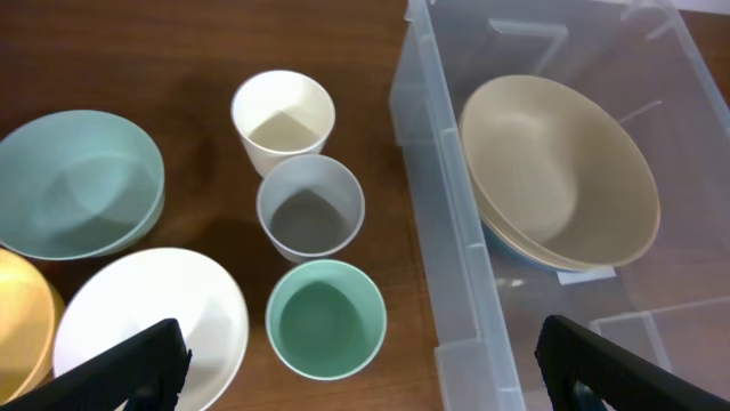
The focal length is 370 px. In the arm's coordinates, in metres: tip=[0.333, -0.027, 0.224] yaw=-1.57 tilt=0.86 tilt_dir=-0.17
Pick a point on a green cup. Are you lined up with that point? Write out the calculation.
Green cup: pixel (325, 308)
Going straight down, the gripper lands at: (310, 350)
Gap right in the image ≈ 0.012 m
Gap up in the image ≈ 0.033 m
Image right, in the arm's axes = (cos(yaw), sin(yaw)) = (cos(-1.57), sin(-1.57)) = (0.001, -1.000)
Image up, in the arm's axes = (-sin(yaw), cos(yaw)) = (1.000, 0.001)
Move = gap right · image right + gap up · image up = 0.012 · (0.001, -1.000) + 0.033 · (1.000, 0.001) = (0.033, -0.012) m
Target = tip + move = (0.333, -0.027) + (0.033, -0.012) = (0.366, -0.039) m
Distance to move = √(0.033² + (-0.012)²) = 0.035 m
Lined up (within 0.02 m)? 0.035 ≥ 0.02, so no
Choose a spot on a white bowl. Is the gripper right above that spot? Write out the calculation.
White bowl: pixel (163, 283)
Going straight down, the gripper lands at: (310, 350)
Gap right in the image ≈ -0.116 m
Gap up in the image ≈ 0.046 m
Image right, in the arm's axes = (cos(yaw), sin(yaw)) = (cos(-1.57), sin(-1.57)) = (0.001, -1.000)
Image up, in the arm's axes = (-sin(yaw), cos(yaw)) = (1.000, 0.001)
Move = gap right · image right + gap up · image up = -0.116 · (0.001, -1.000) + 0.046 · (1.000, 0.001) = (0.046, 0.116) m
Target = tip + move = (0.333, -0.027) + (0.046, 0.116) = (0.379, 0.089) m
Distance to move = √(0.046² + 0.116²) = 0.125 m
Lined up (within 0.02 m)? 0.125 ≥ 0.02, so no
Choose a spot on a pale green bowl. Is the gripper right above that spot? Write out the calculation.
Pale green bowl: pixel (82, 169)
Going straight down, the gripper lands at: (310, 350)
Gap right in the image ≈ -0.204 m
Gap up in the image ≈ 0.141 m
Image right, in the arm's axes = (cos(yaw), sin(yaw)) = (cos(-1.57), sin(-1.57)) = (0.001, -1.000)
Image up, in the arm's axes = (-sin(yaw), cos(yaw)) = (1.000, 0.001)
Move = gap right · image right + gap up · image up = -0.204 · (0.001, -1.000) + 0.141 · (1.000, 0.001) = (0.141, 0.204) m
Target = tip + move = (0.333, -0.027) + (0.141, 0.204) = (0.474, 0.177) m
Distance to move = √(0.141² + 0.204²) = 0.248 m
Lined up (within 0.02 m)? 0.248 ≥ 0.02, so no
